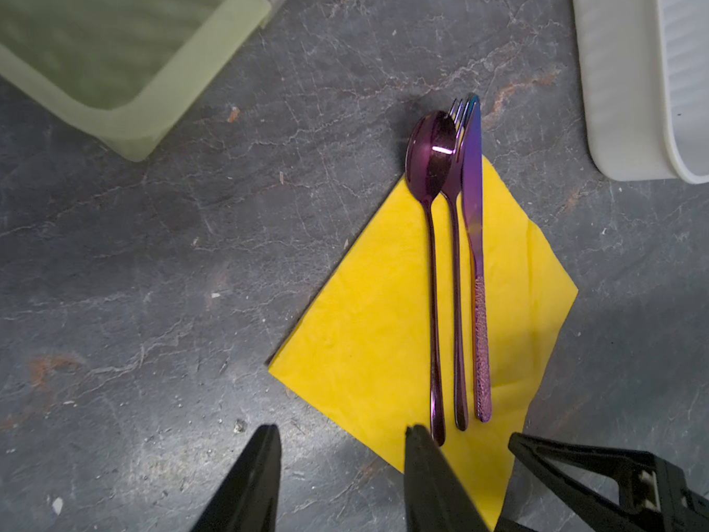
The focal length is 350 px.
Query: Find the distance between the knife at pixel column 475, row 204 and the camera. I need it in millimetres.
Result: Roughly 258 mm
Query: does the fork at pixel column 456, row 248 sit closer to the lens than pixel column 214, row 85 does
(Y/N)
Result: N
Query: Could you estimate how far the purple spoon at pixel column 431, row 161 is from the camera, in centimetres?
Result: Roughly 22.1 cm
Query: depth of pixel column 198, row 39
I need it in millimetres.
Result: Roughly 97 mm
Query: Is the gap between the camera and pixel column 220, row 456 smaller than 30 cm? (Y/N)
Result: Y
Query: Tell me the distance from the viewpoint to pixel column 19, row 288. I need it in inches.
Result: Roughly 5.7 in
